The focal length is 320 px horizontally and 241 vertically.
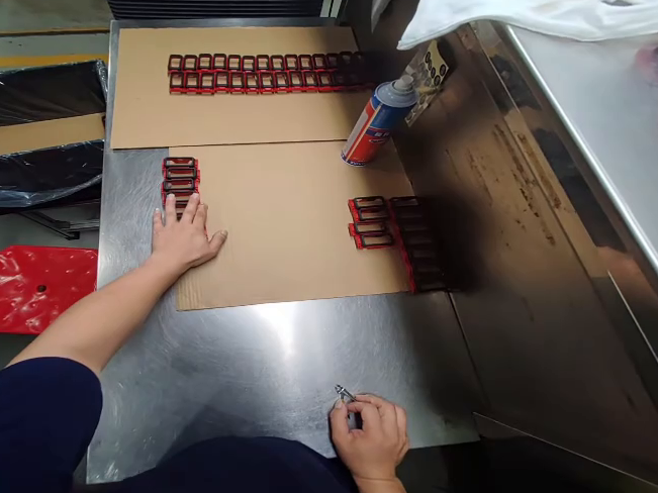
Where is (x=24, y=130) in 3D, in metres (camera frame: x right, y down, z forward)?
(-0.956, -0.493, 0.828)

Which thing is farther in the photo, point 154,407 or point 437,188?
point 437,188

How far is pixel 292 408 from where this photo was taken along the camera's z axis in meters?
0.47

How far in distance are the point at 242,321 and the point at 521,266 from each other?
0.39 meters

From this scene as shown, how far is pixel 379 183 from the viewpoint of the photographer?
2.091ft

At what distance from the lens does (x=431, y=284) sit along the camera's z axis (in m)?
0.58

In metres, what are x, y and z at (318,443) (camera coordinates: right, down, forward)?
(-0.018, 0.371, 0.461)

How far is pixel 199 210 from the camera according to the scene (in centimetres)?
50.1

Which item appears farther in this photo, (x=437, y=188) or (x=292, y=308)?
(x=437, y=188)

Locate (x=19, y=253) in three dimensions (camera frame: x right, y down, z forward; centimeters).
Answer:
(-86.1, 2.8, 73.4)

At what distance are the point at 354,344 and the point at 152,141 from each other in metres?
0.60

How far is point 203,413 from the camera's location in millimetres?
442

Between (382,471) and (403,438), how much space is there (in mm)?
57

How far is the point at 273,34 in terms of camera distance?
0.70 metres

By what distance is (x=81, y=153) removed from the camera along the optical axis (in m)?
0.66

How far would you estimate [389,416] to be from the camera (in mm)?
456

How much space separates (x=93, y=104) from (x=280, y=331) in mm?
1008

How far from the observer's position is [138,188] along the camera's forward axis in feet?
1.73

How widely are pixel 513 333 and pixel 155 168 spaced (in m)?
0.65

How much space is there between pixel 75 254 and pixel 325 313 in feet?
2.51
